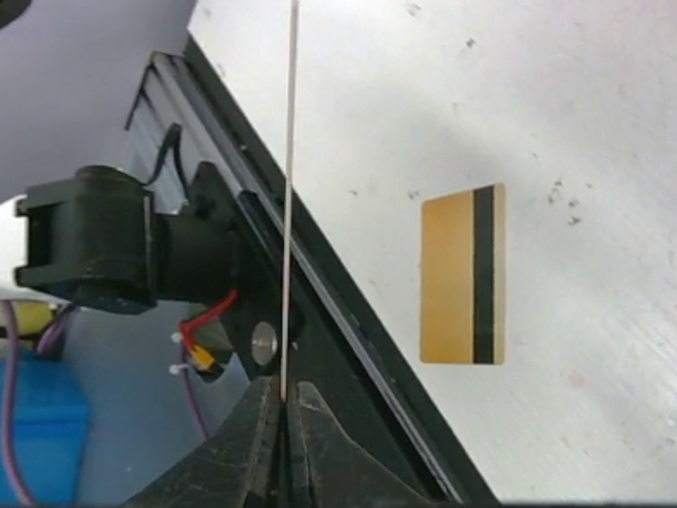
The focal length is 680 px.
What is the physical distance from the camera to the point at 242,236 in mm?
492

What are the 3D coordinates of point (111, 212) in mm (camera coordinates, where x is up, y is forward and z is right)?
(26, 419, -142)

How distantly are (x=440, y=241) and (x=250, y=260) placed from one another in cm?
17.3

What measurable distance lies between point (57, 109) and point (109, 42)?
8.8 cm

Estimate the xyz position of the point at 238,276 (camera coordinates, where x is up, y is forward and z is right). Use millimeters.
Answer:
(-17, 490, -73)

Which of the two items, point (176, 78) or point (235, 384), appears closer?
point (235, 384)

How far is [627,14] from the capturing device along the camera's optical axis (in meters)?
0.287

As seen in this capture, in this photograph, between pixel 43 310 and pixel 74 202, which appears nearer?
pixel 74 202

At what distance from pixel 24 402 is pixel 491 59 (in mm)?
607

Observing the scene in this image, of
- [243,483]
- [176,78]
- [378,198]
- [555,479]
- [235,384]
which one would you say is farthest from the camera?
[176,78]

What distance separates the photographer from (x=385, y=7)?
0.412 meters

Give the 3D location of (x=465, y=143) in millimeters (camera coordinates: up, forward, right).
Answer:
(54, 349, 63)

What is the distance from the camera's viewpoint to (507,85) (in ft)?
1.090

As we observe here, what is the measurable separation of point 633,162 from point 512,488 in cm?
14.7

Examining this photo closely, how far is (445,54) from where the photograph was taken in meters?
0.368

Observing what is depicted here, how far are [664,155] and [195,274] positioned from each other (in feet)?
0.997

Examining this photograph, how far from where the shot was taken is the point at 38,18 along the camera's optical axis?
0.626 metres

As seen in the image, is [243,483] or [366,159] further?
[366,159]

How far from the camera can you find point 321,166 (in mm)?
445

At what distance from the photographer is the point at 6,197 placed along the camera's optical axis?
2.353ft

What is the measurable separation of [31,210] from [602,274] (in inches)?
13.06

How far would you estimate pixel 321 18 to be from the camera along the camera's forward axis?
464mm

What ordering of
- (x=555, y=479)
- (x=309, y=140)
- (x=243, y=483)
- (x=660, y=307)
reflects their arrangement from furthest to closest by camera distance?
(x=309, y=140) > (x=555, y=479) > (x=660, y=307) > (x=243, y=483)
